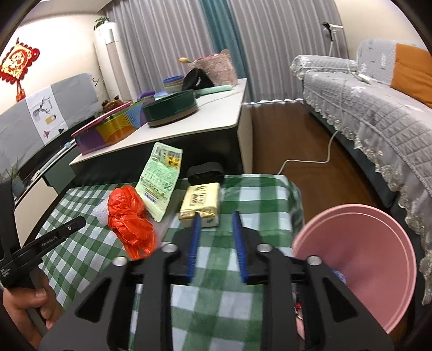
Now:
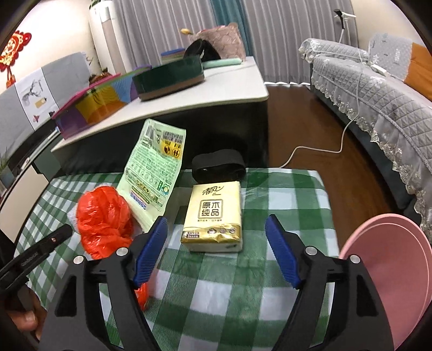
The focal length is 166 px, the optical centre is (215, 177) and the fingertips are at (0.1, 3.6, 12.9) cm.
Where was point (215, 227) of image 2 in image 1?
[200, 208]
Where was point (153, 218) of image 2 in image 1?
[161, 208]
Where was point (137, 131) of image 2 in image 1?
[147, 151]
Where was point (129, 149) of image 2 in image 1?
[141, 164]
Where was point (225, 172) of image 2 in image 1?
[210, 178]
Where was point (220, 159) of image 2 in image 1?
[207, 169]
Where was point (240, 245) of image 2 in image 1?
[216, 219]
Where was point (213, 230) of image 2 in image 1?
[199, 211]
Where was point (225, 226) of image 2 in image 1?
[206, 208]
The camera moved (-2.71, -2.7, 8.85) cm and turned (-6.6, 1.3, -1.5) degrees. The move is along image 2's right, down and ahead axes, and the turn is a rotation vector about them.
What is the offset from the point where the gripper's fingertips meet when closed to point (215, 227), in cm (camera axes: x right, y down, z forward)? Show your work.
Same point in image 1: (200, 208)
Lens distortion: small
With the camera's turn undone = (200, 208) rotated by (6.6, -1.3, 1.5) degrees = (196, 188)
Shift in y = 188 - 227 = -39 px
Pixels from centre = 188 - 177 = 11 px
Depth = (focal length · move down - pixels from centre · move ahead) / shift = (166 · (-2.7) - 11 · 8.85) / (-39) = (-448.2 - 97.35) / (-39) = -545.55 / (-39) = 14.0 cm
Right of the camera = (x - centre x) · depth / focal length = (215 - 215) · 14.0 / 166 = 0.0 cm
Down from the camera = (y - centre y) · depth / focal length = (227 - 177) · 14.0 / 166 = 4.2 cm
From the fingertips = (right, down, depth) - fingertips = (0.0, 4.2, 14.0) - (0.1, 3.6, 12.9) = (-0.1, 0.6, 1.1) cm
Between the fingers? maybe
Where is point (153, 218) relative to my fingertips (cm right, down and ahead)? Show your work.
Same point in image 1: (161, 208)
Lens distortion: small
With the camera's turn undone = (161, 208) rotated by (6.6, -1.3, 1.5) degrees = (157, 187)
Shift in y = 187 - 218 = -31 px
Pixels from centre = 187 - 177 = 10 px
Depth = (focal length · move down - pixels from centre · move ahead) / shift = (166 · (-2.7) - 10 · 8.85) / (-31) = (-448.2 - 88.5) / (-31) = -536.7 / (-31) = 17.3 cm
Right of the camera ≈ -6.9 cm
Down from the camera ≈ 4.6 cm
From the fingertips = (right, down, depth) - fingertips = (-6.9, 4.6, 17.3) - (0.1, 3.6, 12.9) = (-7.0, 1.0, 4.4) cm
Between the fingers? no
